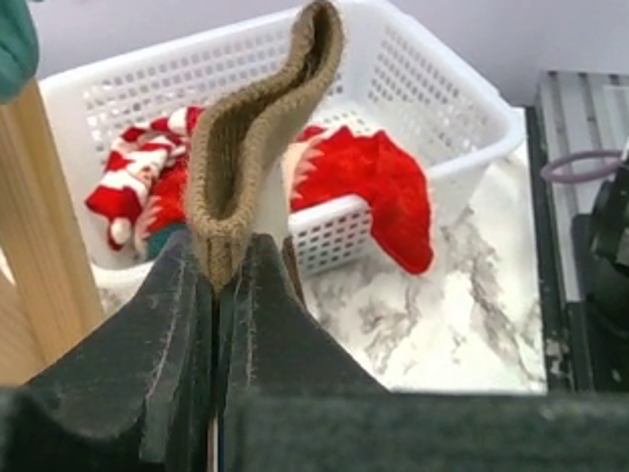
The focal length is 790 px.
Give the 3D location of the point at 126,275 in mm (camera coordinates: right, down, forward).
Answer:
(-123, 25, 513)

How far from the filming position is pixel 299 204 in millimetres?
593

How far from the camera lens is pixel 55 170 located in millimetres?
333

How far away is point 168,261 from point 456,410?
93 mm

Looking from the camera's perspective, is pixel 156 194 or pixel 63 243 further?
pixel 156 194

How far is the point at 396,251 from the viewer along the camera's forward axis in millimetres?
528

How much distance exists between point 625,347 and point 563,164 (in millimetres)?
199

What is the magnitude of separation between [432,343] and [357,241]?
93mm

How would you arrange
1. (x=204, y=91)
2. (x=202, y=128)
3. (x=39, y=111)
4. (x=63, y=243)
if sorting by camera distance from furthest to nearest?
(x=204, y=91), (x=63, y=243), (x=39, y=111), (x=202, y=128)

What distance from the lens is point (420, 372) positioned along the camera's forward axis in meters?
0.576

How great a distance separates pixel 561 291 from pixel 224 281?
545 mm

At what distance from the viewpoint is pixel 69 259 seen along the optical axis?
1.204 ft

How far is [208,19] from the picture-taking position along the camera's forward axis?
81.6 cm

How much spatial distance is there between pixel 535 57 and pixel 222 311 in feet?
2.467

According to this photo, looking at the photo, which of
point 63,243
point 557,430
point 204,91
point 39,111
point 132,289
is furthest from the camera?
point 204,91

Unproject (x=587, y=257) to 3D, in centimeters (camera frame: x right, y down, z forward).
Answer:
(21.3, 1.5, 63.6)

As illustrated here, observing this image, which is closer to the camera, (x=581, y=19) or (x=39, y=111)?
(x=39, y=111)

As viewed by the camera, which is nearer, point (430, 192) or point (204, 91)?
point (430, 192)

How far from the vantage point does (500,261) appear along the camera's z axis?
0.648 metres

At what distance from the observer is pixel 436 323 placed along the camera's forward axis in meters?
0.605

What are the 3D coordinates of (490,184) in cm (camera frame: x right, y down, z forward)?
(15.5, -4.7, 71.1)

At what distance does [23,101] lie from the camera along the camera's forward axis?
11.81 inches
